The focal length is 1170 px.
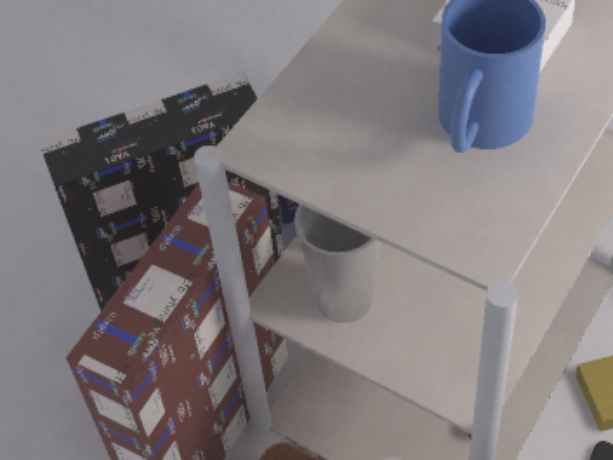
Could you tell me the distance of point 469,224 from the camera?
757 millimetres

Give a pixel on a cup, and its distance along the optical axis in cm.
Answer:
(337, 271), 87.8 cm

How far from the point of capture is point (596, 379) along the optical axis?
3.647 feet

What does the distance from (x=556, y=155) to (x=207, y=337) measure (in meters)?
0.337

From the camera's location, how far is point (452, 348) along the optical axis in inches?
36.70

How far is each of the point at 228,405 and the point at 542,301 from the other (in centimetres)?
30.5

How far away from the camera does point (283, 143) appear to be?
0.807 meters

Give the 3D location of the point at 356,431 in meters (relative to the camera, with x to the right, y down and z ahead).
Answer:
(0.048, 0.190, 1.115)

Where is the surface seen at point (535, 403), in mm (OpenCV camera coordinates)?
(219, 166, 1119)

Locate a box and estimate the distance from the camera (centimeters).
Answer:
(176,360), 92.3 centimeters

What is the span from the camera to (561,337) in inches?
45.64

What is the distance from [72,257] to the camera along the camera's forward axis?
4.139ft

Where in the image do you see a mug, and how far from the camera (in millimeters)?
[488,77], 735 millimeters

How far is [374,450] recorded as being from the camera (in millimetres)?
1102

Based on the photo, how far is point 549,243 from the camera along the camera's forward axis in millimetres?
985

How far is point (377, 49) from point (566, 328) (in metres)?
0.439
